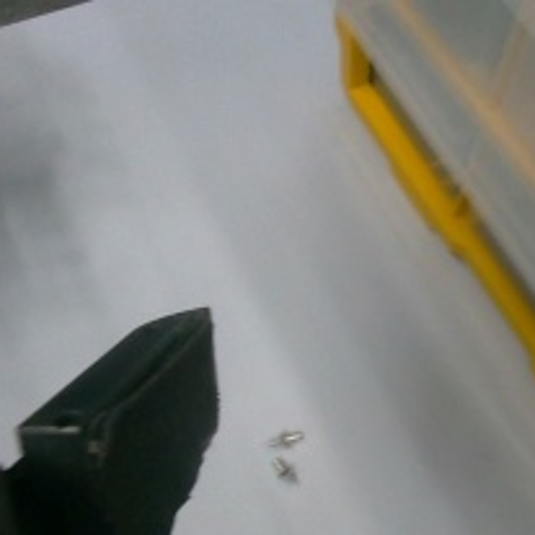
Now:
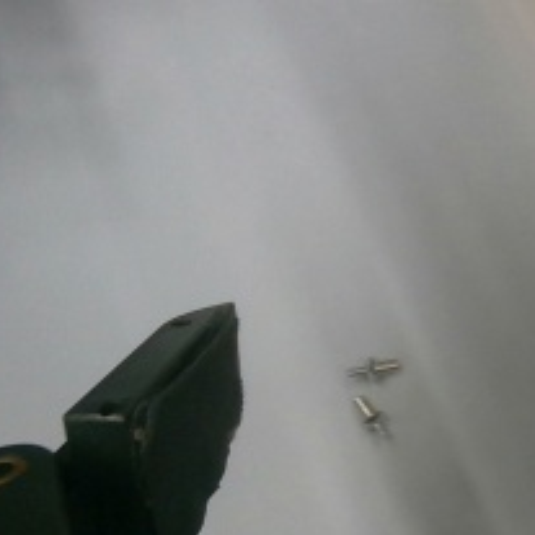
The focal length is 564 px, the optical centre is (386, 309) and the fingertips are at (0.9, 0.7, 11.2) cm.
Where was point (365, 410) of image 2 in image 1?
[279, 466]
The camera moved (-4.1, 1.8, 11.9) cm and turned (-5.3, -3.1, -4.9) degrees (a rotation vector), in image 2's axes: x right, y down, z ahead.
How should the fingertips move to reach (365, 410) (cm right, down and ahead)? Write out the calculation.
In image 1: (279, 466)
Lens distortion: small
With the camera's turn undone = (279, 466) rotated by (5.3, 3.1, 4.9) degrees = (302, 402)
Disparity in x = 302 - 365 = -63 px
Pixels from centre = 302 - 386 = -84 px
Depth = (focal length * move right - pixels from centre * move ahead) / disparity = (564 * (-4.1) - (-84) * 11.9) / (-63) = (-2312.4 - (-999.6)) / (-63) = -1312.8 / (-63) = 20.8 cm
Right of the camera = (x - centre x) * depth / focal length = (365 - 386) * 20.8 / 564 = -0.8 cm
Down from the camera = (y - centre y) * depth / focal length = (410 - 309) * 20.8 / 564 = 3.7 cm
Offset = (right, down, depth) - fingertips = (-0.8, 3.7, 20.8) - (0.9, 0.7, 11.2) = (-1.7, 3.0, 9.6) cm
Is that point where the fingertips would close? no
